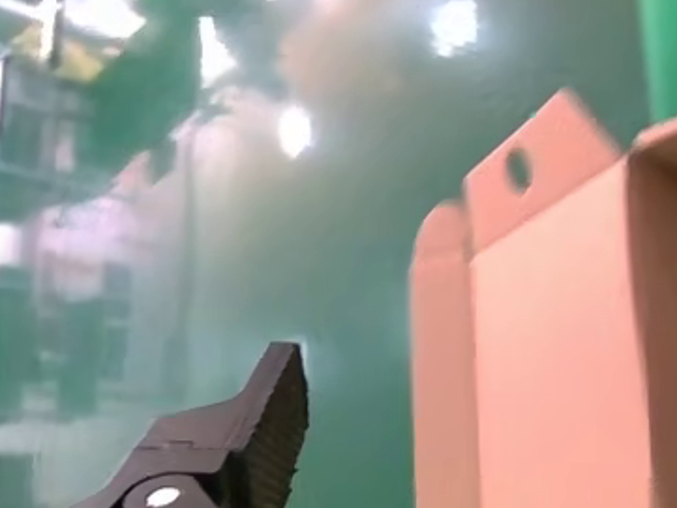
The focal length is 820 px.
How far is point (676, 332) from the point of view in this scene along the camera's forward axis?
0.395m

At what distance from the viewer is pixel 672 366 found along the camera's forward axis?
38.9cm

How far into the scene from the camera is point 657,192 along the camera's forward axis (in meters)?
0.422

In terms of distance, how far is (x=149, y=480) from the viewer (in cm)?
12.0
